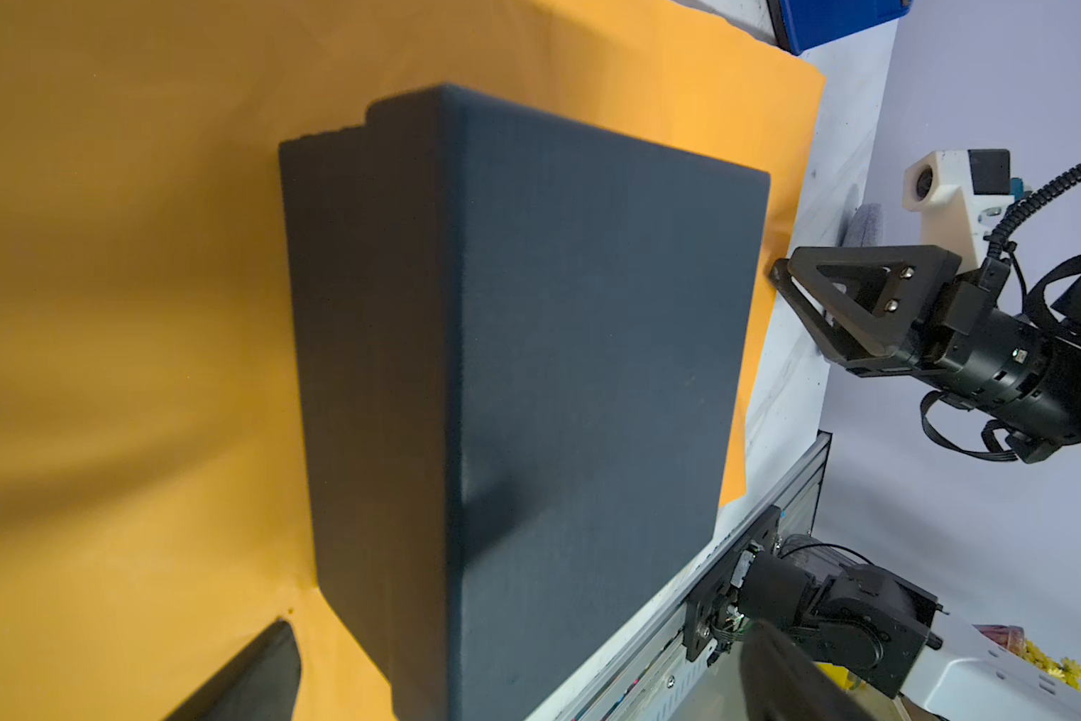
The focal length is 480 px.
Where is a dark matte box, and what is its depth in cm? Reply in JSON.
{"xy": [525, 258], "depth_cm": 9.0}
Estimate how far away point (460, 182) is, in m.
0.08
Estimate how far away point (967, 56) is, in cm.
48.5
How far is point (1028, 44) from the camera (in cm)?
46.0
